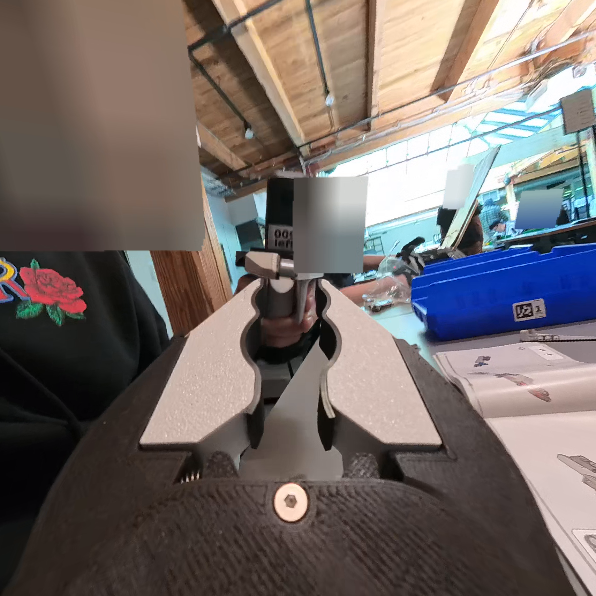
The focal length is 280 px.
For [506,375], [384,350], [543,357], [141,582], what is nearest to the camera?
[141,582]

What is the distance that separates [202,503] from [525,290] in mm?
537

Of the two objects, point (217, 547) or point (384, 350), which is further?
point (384, 350)

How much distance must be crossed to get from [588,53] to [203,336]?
6.882 metres

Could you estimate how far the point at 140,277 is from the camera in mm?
3303

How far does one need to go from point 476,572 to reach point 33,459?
26.7 cm

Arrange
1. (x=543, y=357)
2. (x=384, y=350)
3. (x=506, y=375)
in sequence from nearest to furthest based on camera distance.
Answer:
1. (x=384, y=350)
2. (x=506, y=375)
3. (x=543, y=357)

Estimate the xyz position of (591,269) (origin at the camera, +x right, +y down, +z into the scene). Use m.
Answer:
(0.419, -0.039, 0.416)

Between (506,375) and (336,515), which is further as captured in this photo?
(506,375)

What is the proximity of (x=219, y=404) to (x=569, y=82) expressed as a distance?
6.071m

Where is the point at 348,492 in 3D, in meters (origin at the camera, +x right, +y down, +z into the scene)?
(0.009, 0.035, 0.050)

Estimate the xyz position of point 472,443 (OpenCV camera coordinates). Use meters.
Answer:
(0.039, 0.033, 0.063)

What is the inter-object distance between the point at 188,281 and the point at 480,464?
0.922 meters

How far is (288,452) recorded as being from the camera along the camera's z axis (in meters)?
0.264

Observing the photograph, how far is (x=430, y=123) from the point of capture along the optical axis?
5.057 metres

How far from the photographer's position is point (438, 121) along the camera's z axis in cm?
502.0

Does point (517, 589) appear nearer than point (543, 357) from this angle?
Yes

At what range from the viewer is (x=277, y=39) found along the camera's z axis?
3.073 metres

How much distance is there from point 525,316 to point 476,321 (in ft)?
0.220

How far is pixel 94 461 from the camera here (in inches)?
2.24

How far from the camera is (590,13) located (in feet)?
12.972

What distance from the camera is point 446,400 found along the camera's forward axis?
0.239 ft

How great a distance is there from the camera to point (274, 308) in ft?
0.889
